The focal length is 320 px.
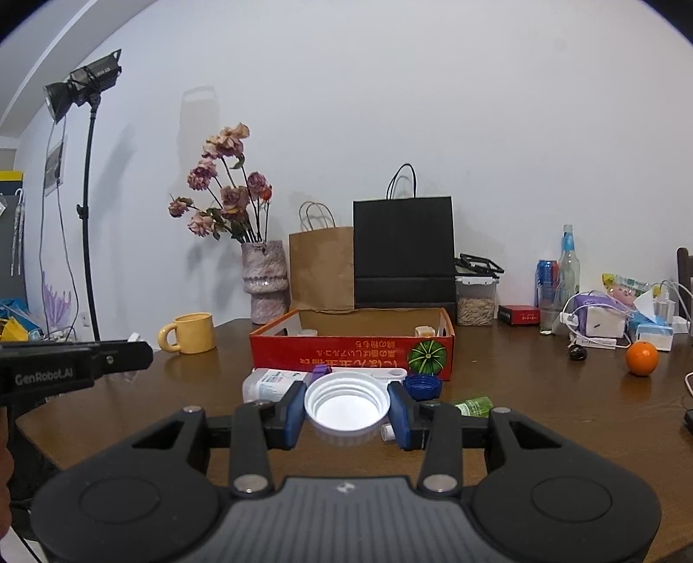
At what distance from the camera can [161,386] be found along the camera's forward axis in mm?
483

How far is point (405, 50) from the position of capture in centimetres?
74.3

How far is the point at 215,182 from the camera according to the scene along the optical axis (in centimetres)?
99.1

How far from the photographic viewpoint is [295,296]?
941 mm

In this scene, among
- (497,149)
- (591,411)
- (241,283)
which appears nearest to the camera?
(591,411)

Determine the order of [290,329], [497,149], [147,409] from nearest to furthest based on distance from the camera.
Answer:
[147,409], [290,329], [497,149]

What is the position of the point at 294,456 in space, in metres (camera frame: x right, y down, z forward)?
(-0.054, 0.148, 0.306)

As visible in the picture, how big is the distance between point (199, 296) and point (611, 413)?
1.215 meters

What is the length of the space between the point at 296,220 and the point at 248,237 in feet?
0.515

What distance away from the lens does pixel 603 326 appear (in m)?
0.508

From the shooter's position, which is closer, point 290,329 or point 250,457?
point 250,457

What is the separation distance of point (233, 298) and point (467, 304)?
0.755 metres

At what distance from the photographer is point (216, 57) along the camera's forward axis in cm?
89.6

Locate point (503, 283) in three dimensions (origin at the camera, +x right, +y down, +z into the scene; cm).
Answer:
(43.4, -8.1, 82.6)

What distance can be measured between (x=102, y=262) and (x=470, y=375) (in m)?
1.648

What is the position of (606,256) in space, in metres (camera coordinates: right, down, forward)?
(0.764, -0.165, 0.713)

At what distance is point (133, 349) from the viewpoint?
6.34 inches

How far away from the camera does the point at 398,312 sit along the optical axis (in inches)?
27.14

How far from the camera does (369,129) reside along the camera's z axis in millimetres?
833

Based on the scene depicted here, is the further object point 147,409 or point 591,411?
point 147,409

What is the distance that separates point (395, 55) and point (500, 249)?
2.237ft

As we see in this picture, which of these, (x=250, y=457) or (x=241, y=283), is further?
(x=241, y=283)

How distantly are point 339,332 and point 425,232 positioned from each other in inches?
12.52
